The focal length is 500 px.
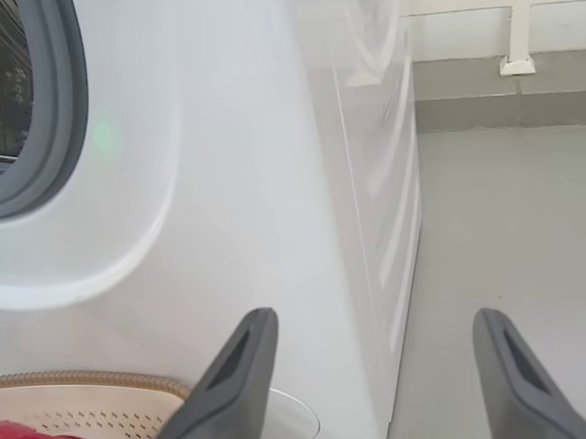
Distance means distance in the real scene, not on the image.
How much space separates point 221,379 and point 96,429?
51.4 cm

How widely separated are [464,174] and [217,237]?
27.92 inches

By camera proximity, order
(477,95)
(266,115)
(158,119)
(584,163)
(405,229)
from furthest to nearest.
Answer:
1. (477,95)
2. (584,163)
3. (405,229)
4. (158,119)
5. (266,115)

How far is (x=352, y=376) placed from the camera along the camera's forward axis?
1.319ft

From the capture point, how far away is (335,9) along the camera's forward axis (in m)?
0.32

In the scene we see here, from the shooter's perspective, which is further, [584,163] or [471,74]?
[471,74]

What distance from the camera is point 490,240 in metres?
0.76

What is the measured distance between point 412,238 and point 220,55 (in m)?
0.49

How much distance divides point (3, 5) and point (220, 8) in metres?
0.67

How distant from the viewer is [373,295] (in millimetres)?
412

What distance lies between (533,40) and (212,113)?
3.711ft

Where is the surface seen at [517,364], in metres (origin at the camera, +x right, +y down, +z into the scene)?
(0.043, 0.028, 0.087)

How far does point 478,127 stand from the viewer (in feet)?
3.53

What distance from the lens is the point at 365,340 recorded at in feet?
1.30

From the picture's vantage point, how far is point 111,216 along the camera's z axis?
39.4 cm

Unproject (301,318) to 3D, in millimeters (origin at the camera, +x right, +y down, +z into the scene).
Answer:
(6, 76, 374)

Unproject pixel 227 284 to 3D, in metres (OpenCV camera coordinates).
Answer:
(-0.048, 0.049, 0.374)

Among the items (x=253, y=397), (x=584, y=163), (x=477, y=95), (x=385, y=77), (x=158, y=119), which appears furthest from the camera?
(x=477, y=95)

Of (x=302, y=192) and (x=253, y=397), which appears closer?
(x=253, y=397)

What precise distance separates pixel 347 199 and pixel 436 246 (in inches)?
18.66

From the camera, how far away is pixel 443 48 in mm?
1222

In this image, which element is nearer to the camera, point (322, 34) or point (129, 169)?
point (322, 34)

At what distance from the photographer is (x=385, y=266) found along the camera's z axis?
0.48 m
